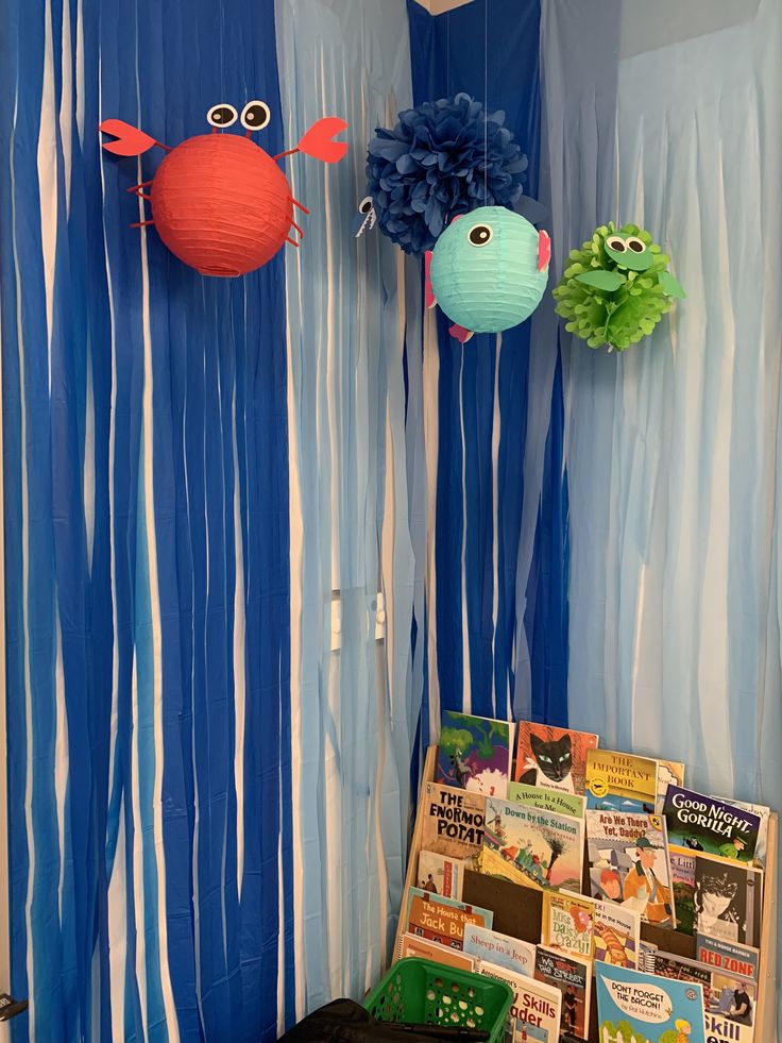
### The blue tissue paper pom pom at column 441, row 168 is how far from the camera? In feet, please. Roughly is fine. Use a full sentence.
Relative to the camera, the blue tissue paper pom pom at column 441, row 168 sits at a depth of 8 ft.

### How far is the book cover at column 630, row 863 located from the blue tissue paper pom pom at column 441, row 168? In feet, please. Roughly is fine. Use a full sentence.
Taking depth into account, the book cover at column 630, row 863 and the blue tissue paper pom pom at column 441, row 168 are 5 ft apart.

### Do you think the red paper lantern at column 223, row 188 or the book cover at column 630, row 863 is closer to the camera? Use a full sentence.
Comparing how far the red paper lantern at column 223, row 188 and the book cover at column 630, row 863 are from the camera, the nearer is the red paper lantern.

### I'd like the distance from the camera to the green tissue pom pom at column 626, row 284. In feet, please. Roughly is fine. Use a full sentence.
Along the camera's viewing axis, the green tissue pom pom at column 626, row 284 is 8 ft out.

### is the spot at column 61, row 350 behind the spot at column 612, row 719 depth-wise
No

